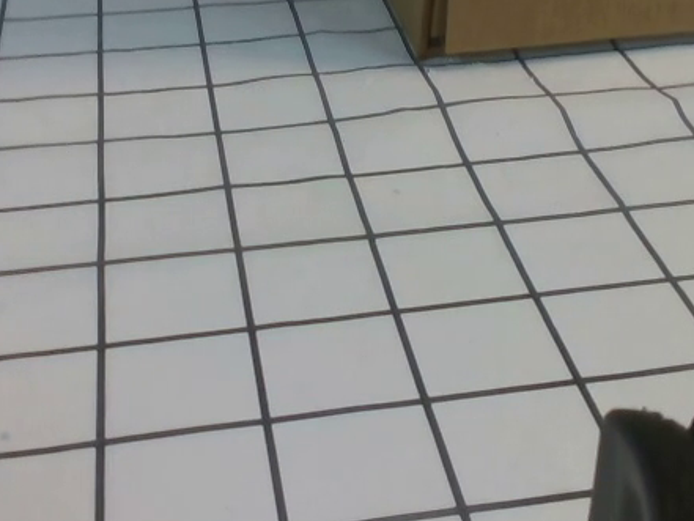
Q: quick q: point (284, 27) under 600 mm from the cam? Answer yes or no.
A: Yes
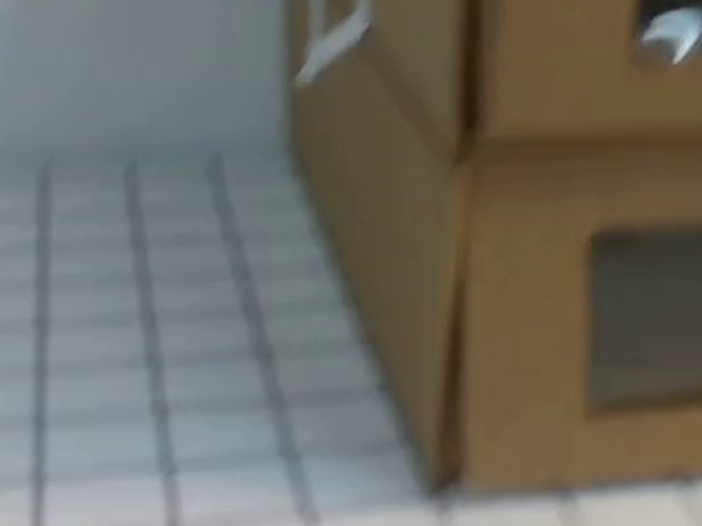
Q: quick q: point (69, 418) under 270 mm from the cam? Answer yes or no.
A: No
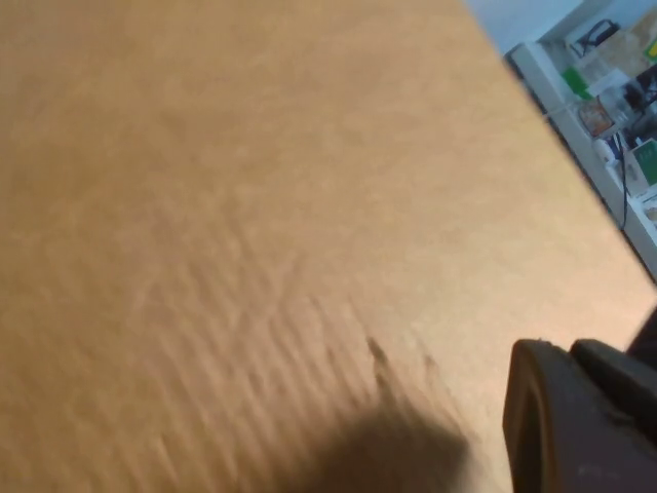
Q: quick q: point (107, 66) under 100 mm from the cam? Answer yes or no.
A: No
